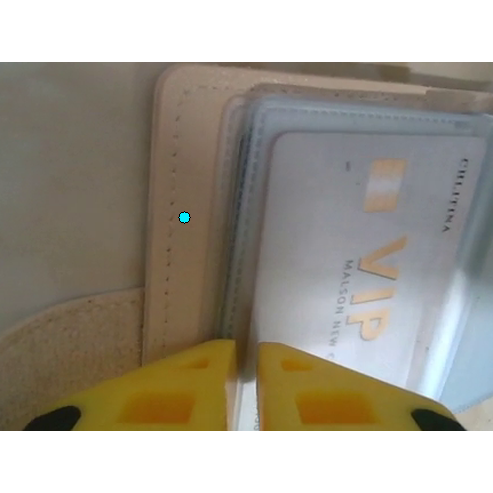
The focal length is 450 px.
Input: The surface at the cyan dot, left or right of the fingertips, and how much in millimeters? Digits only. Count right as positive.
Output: -12
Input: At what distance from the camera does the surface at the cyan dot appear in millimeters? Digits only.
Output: 84
